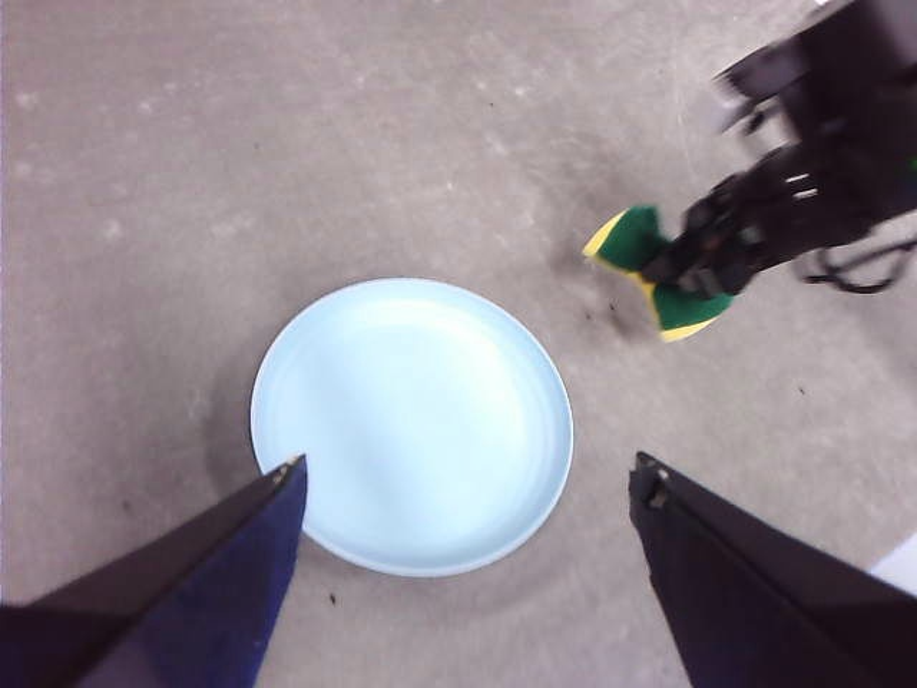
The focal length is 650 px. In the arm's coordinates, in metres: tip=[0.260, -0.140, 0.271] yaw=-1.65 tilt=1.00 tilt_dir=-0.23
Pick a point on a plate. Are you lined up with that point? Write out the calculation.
Plate: pixel (424, 407)
Going straight down, the gripper lands at: (361, 683)
Offset right in the picture: about 0.026 m
Offset up in the picture: about 0.162 m
Picture right, in the arm's axes = (cos(yaw), sin(yaw)) = (cos(-1.65), sin(-1.65)) = (-0.079, -0.997)
Picture up, in the arm's axes = (-sin(yaw), cos(yaw)) = (0.997, -0.079)
Move = offset right * picture right + offset up * picture up = 0.026 * (-0.079, -0.997) + 0.162 * (0.997, -0.079) = (0.159, -0.039) m
Target = tip + move = (0.260, -0.140) + (0.159, -0.039) = (0.419, -0.179) m
Distance to move = sqrt(0.159^2 + (-0.039)^2) = 0.164 m
Lined up (within 0.02 m)? 0.164 >= 0.02, so no
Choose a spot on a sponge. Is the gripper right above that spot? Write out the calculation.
Sponge: pixel (628, 242)
Going straight down, the gripper lands at: (361, 683)
Offset right in the picture: about 0.163 m
Offset up in the picture: about 0.282 m
Picture right, in the arm's axes = (cos(yaw), sin(yaw)) = (cos(-1.65), sin(-1.65)) = (-0.079, -0.997)
Picture up, in the arm's axes = (-sin(yaw), cos(yaw)) = (0.997, -0.079)
Move = offset right * picture right + offset up * picture up = 0.163 * (-0.079, -0.997) + 0.282 * (0.997, -0.079) = (0.268, -0.185) m
Target = tip + move = (0.260, -0.140) + (0.268, -0.185) = (0.528, -0.325) m
Distance to move = sqrt(0.268^2 + (-0.185)^2) = 0.326 m
Lined up (within 0.02 m)? 0.326 >= 0.02, so no
